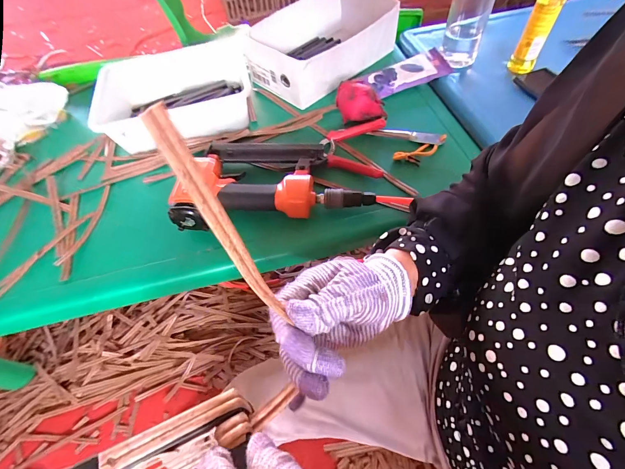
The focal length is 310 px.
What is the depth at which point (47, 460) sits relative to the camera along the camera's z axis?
701 mm

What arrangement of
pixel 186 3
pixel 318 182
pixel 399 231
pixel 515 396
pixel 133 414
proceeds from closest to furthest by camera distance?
pixel 515 396
pixel 399 231
pixel 318 182
pixel 133 414
pixel 186 3

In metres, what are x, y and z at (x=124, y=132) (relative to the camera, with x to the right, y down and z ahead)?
(-0.312, -0.170, 0.509)

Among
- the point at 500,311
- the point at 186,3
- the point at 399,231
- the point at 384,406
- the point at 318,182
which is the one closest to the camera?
the point at 500,311

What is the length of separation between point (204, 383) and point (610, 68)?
87.8 centimetres

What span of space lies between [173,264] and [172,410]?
0.53 metres

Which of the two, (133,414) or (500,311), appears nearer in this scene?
(500,311)

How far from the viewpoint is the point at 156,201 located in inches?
19.68

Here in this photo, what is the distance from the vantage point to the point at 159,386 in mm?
765

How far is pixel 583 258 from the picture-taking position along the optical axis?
0.563 ft

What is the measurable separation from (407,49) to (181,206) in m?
0.57

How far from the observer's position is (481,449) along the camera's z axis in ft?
0.81

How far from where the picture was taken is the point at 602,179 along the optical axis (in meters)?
0.17

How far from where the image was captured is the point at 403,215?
1.436ft

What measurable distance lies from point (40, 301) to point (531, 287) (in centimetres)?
55.0

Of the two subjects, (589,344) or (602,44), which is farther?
(602,44)

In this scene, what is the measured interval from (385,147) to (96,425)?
907mm

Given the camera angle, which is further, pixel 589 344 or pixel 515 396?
pixel 515 396

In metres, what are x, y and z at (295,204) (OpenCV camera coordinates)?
(-0.024, -0.042, 0.424)

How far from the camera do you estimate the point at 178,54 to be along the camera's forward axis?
60.1cm

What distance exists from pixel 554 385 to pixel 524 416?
3.0 centimetres

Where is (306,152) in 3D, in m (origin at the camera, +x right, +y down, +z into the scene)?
(-0.009, -0.130, 0.482)

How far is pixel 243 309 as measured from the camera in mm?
855
